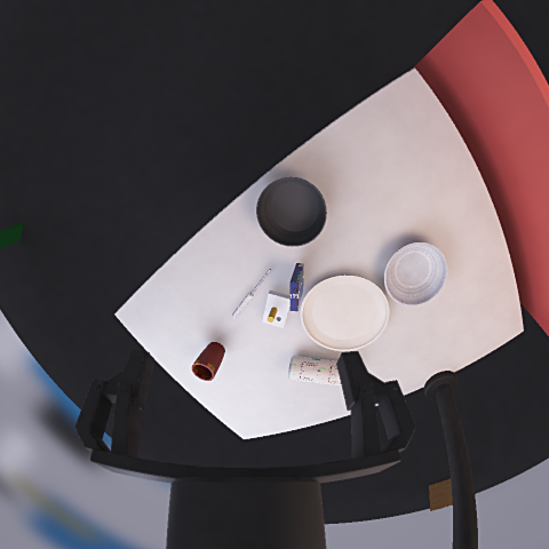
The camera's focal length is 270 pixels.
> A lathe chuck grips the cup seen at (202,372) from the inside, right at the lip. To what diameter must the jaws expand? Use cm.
4.6 cm.
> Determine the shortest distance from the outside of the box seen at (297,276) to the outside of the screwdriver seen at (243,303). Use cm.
4.5 cm.
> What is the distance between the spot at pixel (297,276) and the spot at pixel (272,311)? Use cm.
10.5 cm.
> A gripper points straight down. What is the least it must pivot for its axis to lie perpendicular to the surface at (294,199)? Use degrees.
0 degrees.
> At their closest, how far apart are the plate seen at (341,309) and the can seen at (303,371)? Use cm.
2.8 cm.
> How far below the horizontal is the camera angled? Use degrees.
62 degrees.
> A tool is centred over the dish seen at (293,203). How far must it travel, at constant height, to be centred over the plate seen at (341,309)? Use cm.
22.2 cm.
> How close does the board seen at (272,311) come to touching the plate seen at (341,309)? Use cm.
2.1 cm.
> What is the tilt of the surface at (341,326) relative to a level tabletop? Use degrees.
0 degrees.
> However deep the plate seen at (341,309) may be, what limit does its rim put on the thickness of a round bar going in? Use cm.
16.4 cm.
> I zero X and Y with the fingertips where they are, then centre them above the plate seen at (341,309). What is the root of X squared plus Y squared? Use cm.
20.5 cm.
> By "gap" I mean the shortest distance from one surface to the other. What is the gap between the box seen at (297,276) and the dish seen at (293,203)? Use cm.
4.6 cm.
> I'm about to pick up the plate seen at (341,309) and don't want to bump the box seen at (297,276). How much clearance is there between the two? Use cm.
0.8 cm.
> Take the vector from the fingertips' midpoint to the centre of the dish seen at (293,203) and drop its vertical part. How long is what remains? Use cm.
2.4 cm.
